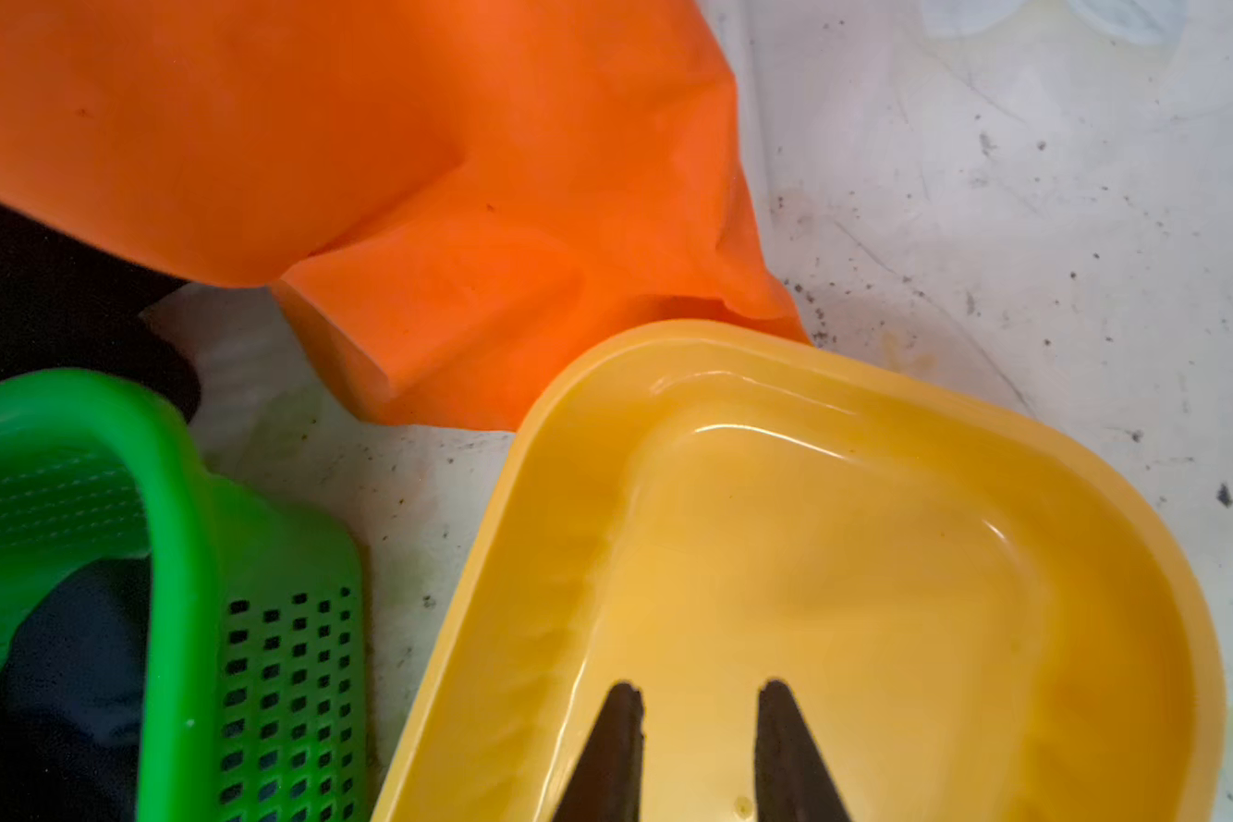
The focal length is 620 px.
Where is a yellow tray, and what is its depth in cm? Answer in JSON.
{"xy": [761, 509], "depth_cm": 20.4}
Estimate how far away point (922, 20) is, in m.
0.229
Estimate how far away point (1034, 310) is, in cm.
20.0
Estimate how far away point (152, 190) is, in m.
0.115
